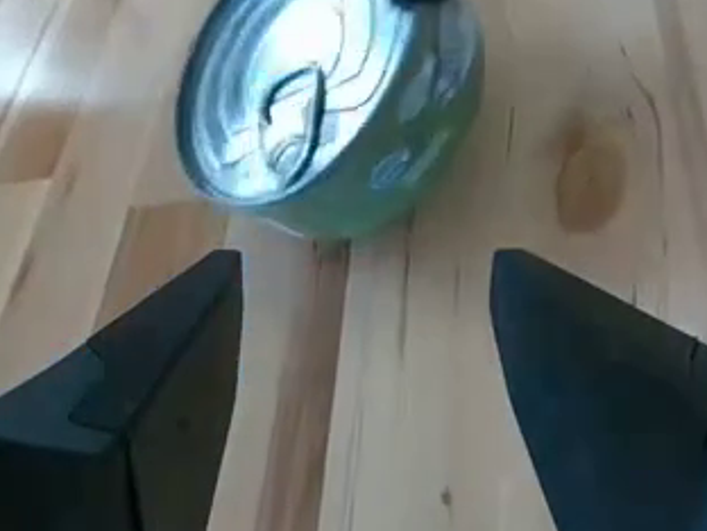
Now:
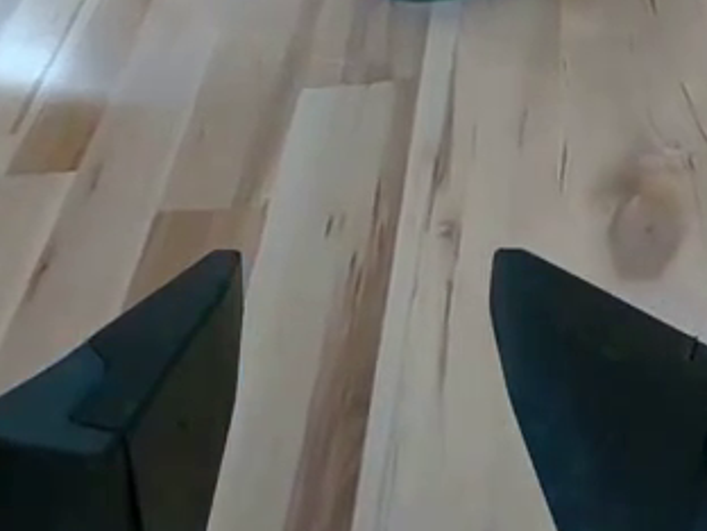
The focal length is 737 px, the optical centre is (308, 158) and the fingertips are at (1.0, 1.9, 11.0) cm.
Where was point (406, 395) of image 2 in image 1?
[369, 367]
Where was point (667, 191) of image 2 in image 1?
[607, 142]
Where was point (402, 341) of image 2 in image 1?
[363, 315]
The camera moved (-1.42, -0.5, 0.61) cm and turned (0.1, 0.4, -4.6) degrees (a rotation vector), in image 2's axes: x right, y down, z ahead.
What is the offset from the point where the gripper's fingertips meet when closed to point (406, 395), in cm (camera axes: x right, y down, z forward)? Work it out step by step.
Match in image 1: (369, 367)
Lens distortion: small
With the camera's turn undone = (369, 367) rotated by (-0.1, -0.4, 4.6) degrees = (347, 372)
Parallax in x = 347 − 406 = -59 px
Pixels from centre = 347 − 308 = 39 px
Depth = (focal length × move right − pixels from centre × move ahead) ÷ parallax = (737 × (-1.42) − 39 × 0.61) ÷ (-59) = (-1046.54 − 23.79) ÷ (-59) = -1070.33 ÷ (-59) = 18.1 cm
Right of the camera = (x − centre x) × depth ÷ focal length = (406 − 308) × 18.1 ÷ 737 = 2.4 cm
Down from the camera = (y − centre y) × depth ÷ focal length = (395 − 158) × 18.1 ÷ 737 = 5.8 cm
From the fingertips = (right, down, depth) − fingertips = (2.4, 5.8, 18.1) − (1.0, 1.9, 11.0) = (1.4, 3.9, 7.1) cm
Is that point where the fingertips would close? no
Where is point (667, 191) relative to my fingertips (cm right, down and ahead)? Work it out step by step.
Match in image 1: (607, 142)
Lens distortion: small
With the camera's turn undone = (607, 142) rotated by (-0.1, -0.4, 4.6) degrees = (601, 167)
Parallax in x = 601 − 667 = -66 px
Pixels from centre = 601 − 308 = 293 px
Depth = (focal length × move right − pixels from centre × move ahead) ÷ parallax = (737 × (-1.42) − 293 × 0.61) ÷ (-66) = (-1046.54 − 178.73) ÷ (-66) = -1225.27 ÷ (-66) = 18.6 cm
Right of the camera = (x − centre x) × depth ÷ focal length = (667 − 308) × 18.6 ÷ 737 = 9.1 cm
Down from the camera = (y − centre y) × depth ÷ focal length = (191 − 158) × 18.6 ÷ 737 = 0.8 cm
From the fingertips = (right, down, depth) − fingertips = (9.1, 0.8, 18.6) − (1.0, 1.9, 11.0) = (8.1, -1.1, 7.6) cm
Is that point where the fingertips would close? no
